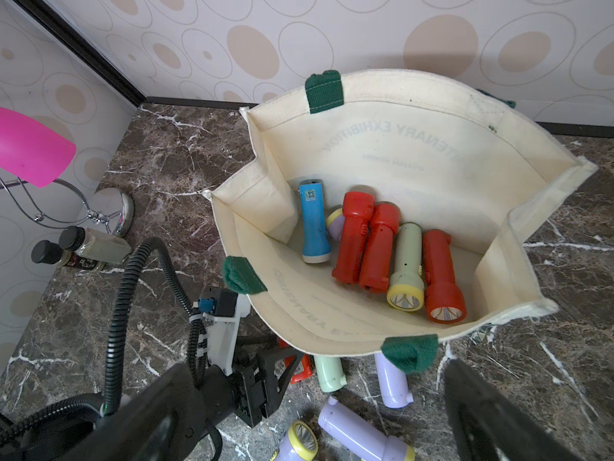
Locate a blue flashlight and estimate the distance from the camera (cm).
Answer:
(313, 224), 39.9 cm

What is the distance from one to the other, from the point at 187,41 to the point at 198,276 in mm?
435

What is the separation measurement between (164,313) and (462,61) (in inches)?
25.47

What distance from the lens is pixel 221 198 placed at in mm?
258

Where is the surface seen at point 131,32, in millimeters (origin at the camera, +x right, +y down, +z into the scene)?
(-363, -384, 550)

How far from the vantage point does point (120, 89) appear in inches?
27.43

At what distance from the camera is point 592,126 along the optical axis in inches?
15.46

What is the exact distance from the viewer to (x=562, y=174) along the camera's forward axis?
0.546 ft

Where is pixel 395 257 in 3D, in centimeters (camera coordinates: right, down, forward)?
(12.7, 3.6, 36.0)

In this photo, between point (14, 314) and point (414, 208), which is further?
point (14, 314)

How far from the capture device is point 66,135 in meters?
0.64

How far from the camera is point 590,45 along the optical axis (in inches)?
12.32

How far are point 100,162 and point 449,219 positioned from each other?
33.17 inches

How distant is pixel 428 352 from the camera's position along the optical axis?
0.16 metres

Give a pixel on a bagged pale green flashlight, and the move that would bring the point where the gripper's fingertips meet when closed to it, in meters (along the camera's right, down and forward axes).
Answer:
(406, 267), offset (0.128, -0.004, 0.240)

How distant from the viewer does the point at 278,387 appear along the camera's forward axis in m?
0.33

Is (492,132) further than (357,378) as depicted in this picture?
No

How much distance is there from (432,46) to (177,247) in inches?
22.03

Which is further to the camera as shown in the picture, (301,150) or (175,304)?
(175,304)
